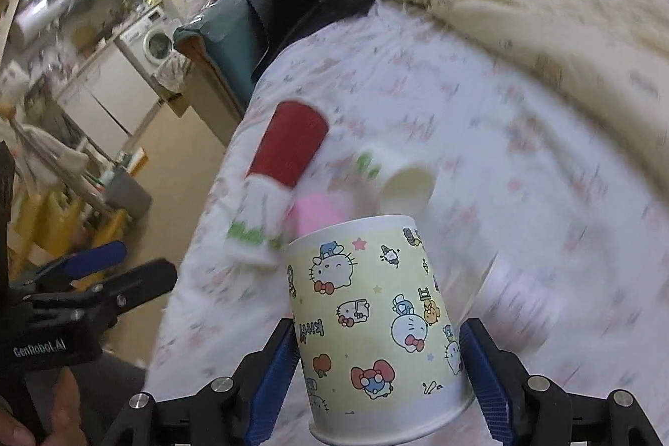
Out of the cartoon cup at pixel (377, 338) and the bed at pixel (567, 262), which one is the farther away?
the bed
Tell me how wide the cartoon cup at pixel (377, 338) is. No need to be exact.
5 cm
